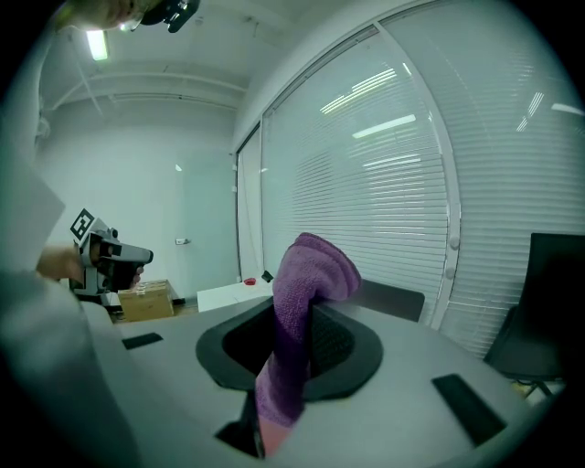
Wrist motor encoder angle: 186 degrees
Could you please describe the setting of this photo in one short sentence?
It is an indoor room with white walls and large glass panels with blinds.
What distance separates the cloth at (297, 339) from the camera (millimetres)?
About 88 millimeters
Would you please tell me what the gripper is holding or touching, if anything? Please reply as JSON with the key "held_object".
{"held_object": "purple cloth"}
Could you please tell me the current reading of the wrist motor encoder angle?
186 degrees
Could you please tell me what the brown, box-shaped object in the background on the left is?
A cardboard box
